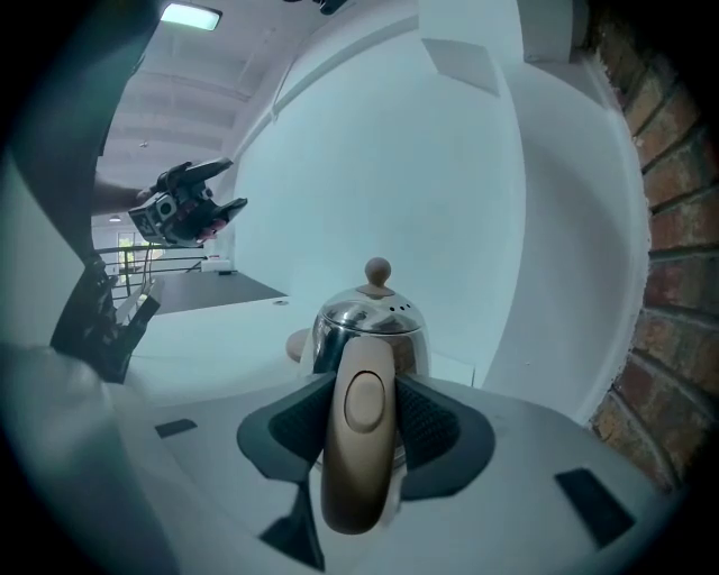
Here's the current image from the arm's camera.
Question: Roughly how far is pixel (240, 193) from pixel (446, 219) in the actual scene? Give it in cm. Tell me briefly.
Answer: Approximately 191.6 cm.

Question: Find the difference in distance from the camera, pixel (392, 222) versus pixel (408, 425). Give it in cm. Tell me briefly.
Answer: Something like 37.4 cm.

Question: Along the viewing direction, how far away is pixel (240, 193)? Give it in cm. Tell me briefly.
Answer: It's about 136.9 cm away.

